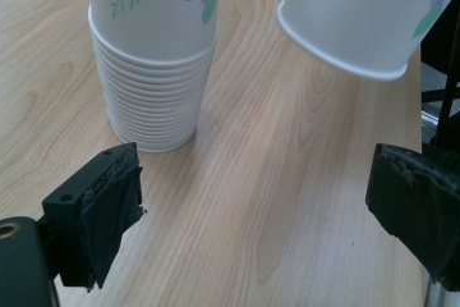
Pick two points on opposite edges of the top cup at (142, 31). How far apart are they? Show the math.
Physical span ≈ 6.2 cm
Edges: (96, 31), (216, 31)
Span in pixels = 216 − 96 = 120 px
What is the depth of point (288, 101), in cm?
28.4
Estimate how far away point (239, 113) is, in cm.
26.2
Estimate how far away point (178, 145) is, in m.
0.226
